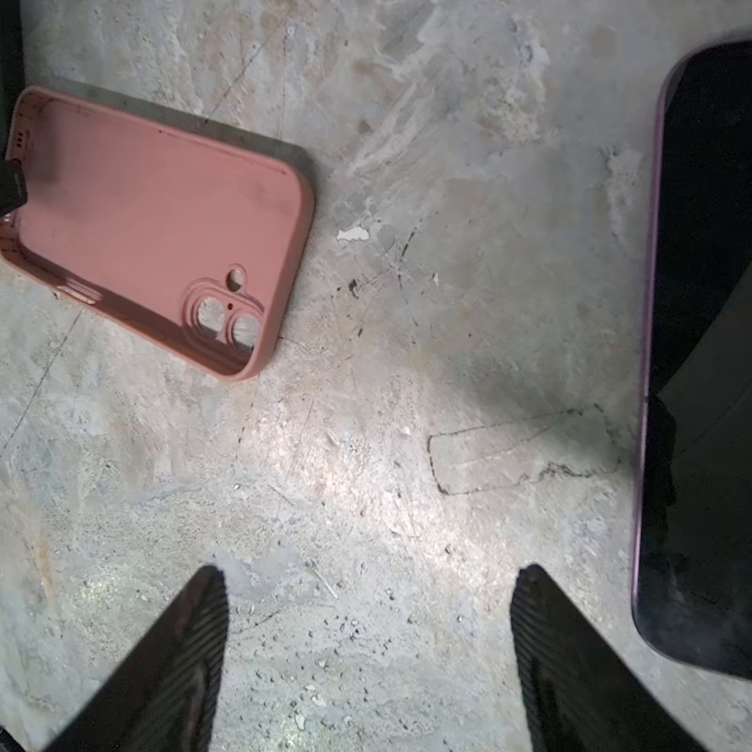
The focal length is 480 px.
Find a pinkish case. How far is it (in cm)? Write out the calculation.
Position in the image: (160, 226)
Endpoints: (115, 320), (175, 129)
Size in pixels = sqrt((175 - 115)^2 + (320 - 129)^2) = 200 px
Real size: about 7.6 cm
Depth = focal length * real size / size in pixels = 480 * 7.6 / 200 = 18.2 cm
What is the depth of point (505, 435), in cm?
14.6
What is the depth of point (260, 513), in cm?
18.1
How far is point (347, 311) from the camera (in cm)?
16.3
